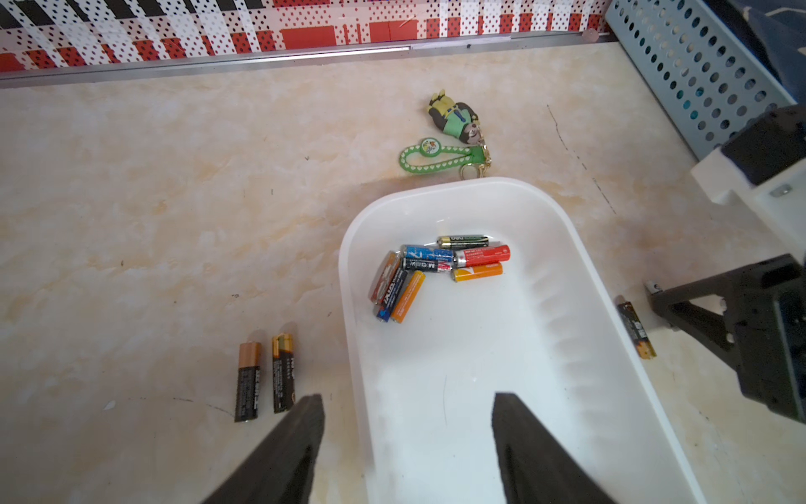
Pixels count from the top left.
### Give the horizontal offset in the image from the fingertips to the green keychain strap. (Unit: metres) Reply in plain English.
Estimate: 0.025 m right.

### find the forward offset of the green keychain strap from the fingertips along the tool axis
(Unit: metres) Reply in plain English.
The green keychain strap is 0.246 m ahead.

